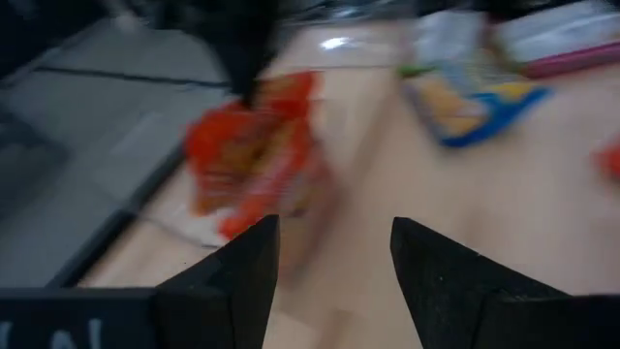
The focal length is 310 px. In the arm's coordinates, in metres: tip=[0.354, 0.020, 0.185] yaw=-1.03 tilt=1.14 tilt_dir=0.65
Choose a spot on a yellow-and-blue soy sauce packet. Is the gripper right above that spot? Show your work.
Yellow-and-blue soy sauce packet: at (470, 97)
Spot straight below the gripper: below the picture
Gap right in the picture ~ 0.141 m
Gap up in the picture ~ 0.249 m
Picture right, in the arm's axes = (cos(yaw), sin(yaw)) = (cos(-1.03), sin(-1.03)) = (0.515, -0.857)
Picture up, in the arm's axes = (-sin(yaw), cos(yaw)) = (0.857, 0.515)
Move = gap right * picture right + gap up * picture up = 0.141 * (0.515, -0.857) + 0.249 * (0.857, 0.515) = (0.286, 0.007) m
Goal = tip + move = (0.354, 0.020) + (0.286, 0.007) = (0.640, 0.027) m
Distance to move = sqrt(0.286**2 + 0.007**2) = 0.286 m
Lined up (within 0.02 m)? 0.286 >= 0.02, so no
